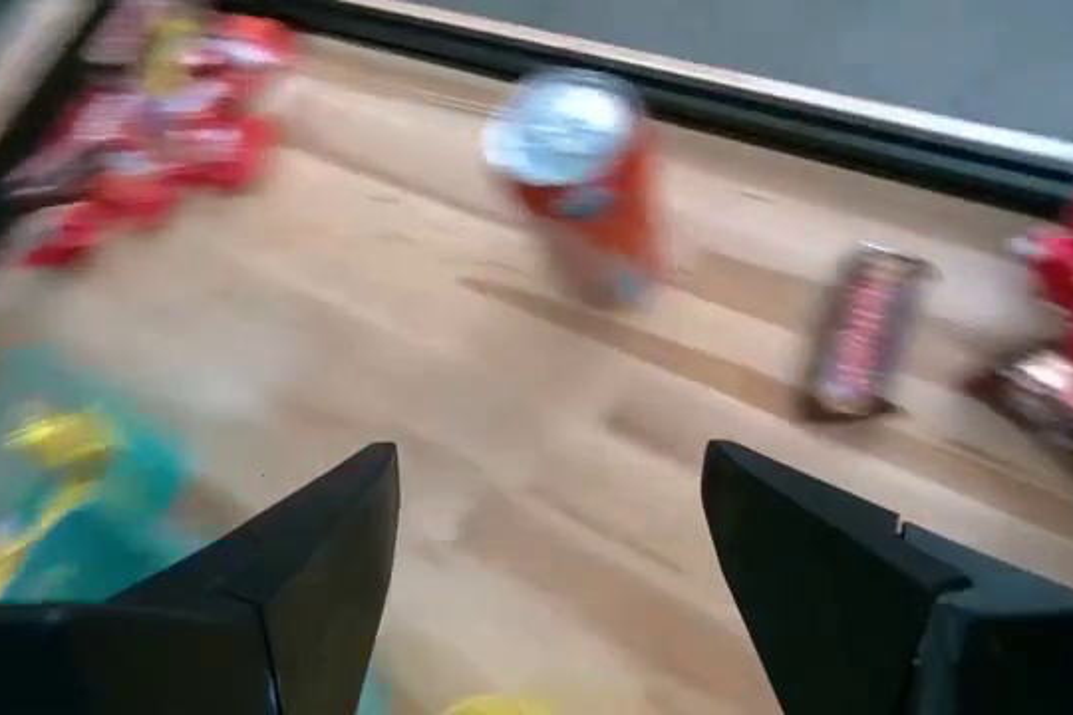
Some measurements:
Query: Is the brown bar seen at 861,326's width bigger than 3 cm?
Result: yes
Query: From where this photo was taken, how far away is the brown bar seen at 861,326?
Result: 30.4 cm
